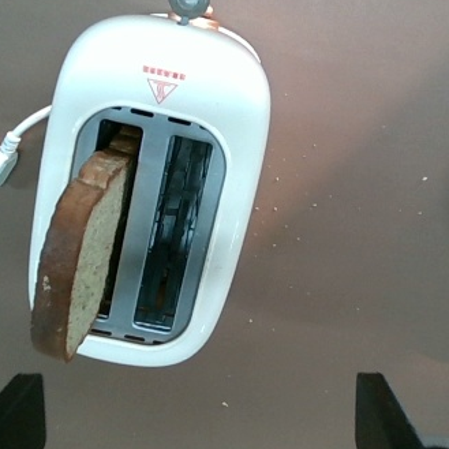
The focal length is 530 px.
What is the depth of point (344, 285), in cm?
51.4
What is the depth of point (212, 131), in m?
0.303
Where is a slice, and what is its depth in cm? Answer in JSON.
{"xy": [83, 236], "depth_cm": 25.3}
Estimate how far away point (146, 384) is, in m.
0.540
